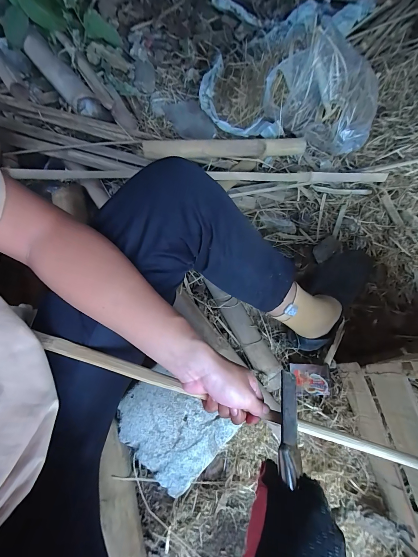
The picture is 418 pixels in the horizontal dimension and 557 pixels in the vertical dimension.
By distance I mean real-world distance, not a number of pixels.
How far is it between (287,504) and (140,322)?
248 millimetres

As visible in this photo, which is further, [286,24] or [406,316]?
[286,24]

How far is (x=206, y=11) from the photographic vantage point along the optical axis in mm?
1086

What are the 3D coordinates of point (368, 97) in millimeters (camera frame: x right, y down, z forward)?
(401, -451, 646)

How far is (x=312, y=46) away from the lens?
0.616m

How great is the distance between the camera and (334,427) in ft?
1.721

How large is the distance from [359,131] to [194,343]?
0.712 metres

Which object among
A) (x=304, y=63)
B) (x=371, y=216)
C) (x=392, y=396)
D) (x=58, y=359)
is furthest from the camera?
(x=371, y=216)

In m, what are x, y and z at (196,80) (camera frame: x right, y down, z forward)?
(-0.042, -0.701, 0.936)

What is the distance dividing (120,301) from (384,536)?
2.030 ft

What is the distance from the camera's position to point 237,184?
69.9cm

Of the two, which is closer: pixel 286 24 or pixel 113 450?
pixel 113 450

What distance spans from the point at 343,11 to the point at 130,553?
1.516m

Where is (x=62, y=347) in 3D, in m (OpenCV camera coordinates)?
(-0.188, 0.089, 0.340)

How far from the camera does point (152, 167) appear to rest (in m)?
0.365

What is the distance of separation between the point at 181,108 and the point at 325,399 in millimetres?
937

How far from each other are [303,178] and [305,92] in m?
0.210

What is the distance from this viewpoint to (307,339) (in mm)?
565

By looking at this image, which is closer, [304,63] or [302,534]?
[302,534]

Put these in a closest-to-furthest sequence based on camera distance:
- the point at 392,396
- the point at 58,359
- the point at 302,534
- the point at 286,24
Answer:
the point at 302,534 < the point at 58,359 < the point at 392,396 < the point at 286,24

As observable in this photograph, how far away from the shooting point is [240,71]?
34.29 inches

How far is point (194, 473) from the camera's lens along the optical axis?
0.445 metres

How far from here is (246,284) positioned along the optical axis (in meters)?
0.450
